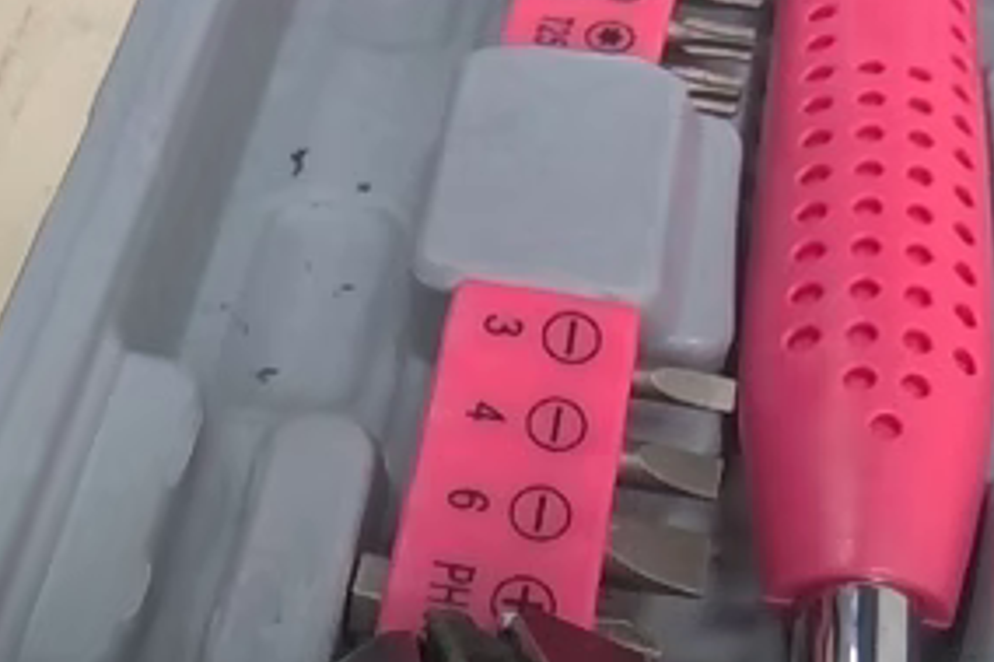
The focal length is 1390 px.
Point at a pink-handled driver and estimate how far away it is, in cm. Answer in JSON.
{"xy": [852, 166], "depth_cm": 11.7}
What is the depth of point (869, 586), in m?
0.101
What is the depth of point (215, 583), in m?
0.108
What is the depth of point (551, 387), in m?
0.107
